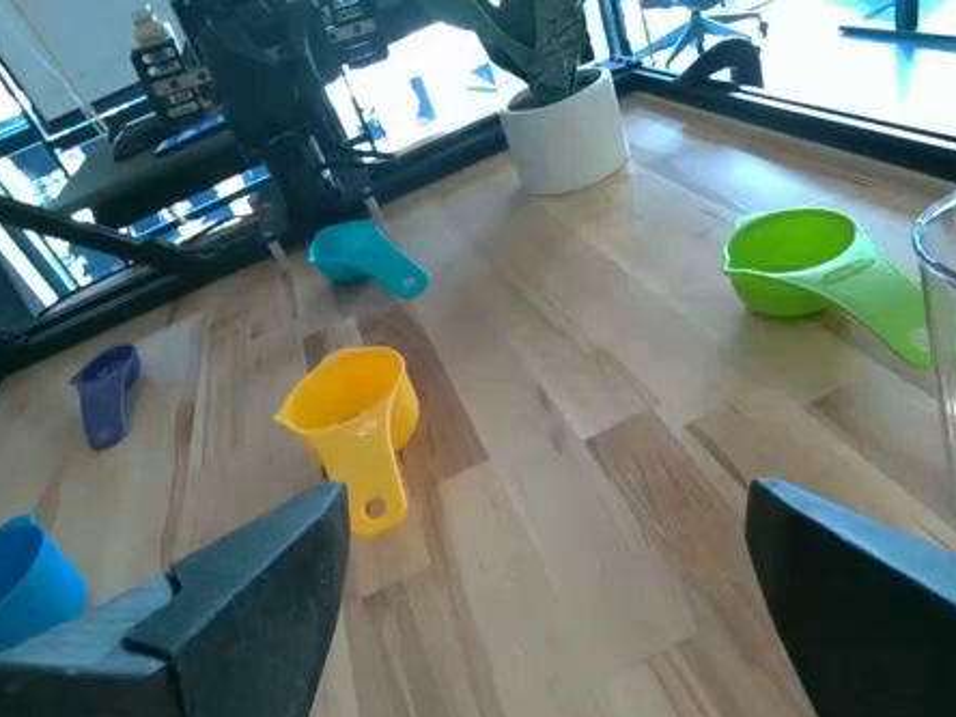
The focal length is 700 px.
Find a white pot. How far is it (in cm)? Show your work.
Location: (569, 149)
Edge pixels: (511, 152), (619, 116)
Apparent span = sqrt((619 - 511)**2 + (152 - 116)**2) = 114 px
True span ~ 9.4 cm
Depth = focal length * true span / apparent span = 700 * 9.4 / 114 = 57.7 cm
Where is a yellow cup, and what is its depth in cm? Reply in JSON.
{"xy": [362, 429], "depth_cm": 33.4}
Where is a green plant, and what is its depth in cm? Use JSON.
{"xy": [530, 31], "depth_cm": 52.3}
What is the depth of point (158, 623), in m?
0.062
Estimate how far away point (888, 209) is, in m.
0.412
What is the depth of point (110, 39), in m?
2.932
